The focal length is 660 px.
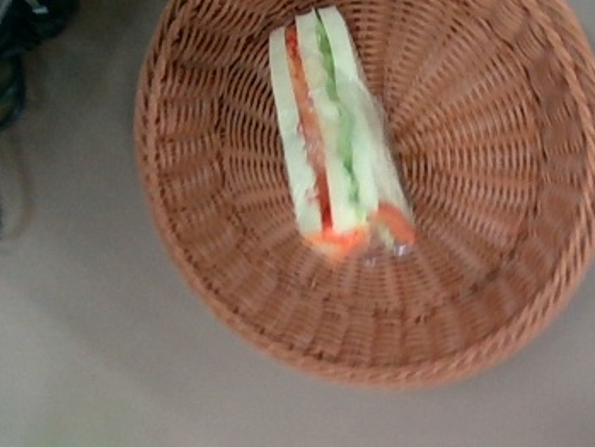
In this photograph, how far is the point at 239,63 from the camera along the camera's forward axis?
44.7cm

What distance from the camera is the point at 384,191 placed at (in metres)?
0.350

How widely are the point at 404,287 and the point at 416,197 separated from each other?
6.6cm

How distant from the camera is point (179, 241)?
458mm

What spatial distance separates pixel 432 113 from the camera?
419 millimetres

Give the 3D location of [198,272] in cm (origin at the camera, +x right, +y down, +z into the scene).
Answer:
(-6.6, 3.4, 46.0)

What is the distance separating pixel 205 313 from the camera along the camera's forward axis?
1.746 ft

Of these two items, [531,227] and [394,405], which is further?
[394,405]

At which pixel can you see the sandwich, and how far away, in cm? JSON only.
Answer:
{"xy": [340, 137], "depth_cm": 36.1}

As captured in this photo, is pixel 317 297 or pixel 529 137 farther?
pixel 317 297

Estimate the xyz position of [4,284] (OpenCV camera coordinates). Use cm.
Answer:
(-24.3, 5.2, 58.7)

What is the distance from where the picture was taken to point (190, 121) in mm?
452

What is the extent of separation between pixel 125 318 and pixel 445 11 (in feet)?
1.131

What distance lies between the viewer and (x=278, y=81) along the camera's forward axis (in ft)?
1.277

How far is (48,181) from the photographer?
542 millimetres

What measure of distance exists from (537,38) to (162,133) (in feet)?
0.773

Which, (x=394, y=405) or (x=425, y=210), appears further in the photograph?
(x=394, y=405)

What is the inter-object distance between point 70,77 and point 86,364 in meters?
0.238
